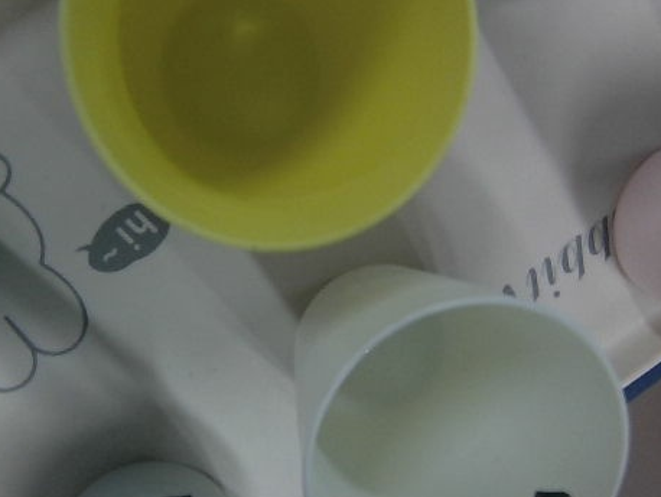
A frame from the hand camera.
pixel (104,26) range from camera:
0.14 meters
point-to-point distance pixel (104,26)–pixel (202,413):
0.13 meters
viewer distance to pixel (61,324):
0.21 meters
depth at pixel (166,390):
0.22 meters
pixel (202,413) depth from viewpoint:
0.22 meters
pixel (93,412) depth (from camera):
0.21 meters
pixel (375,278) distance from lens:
0.19 meters
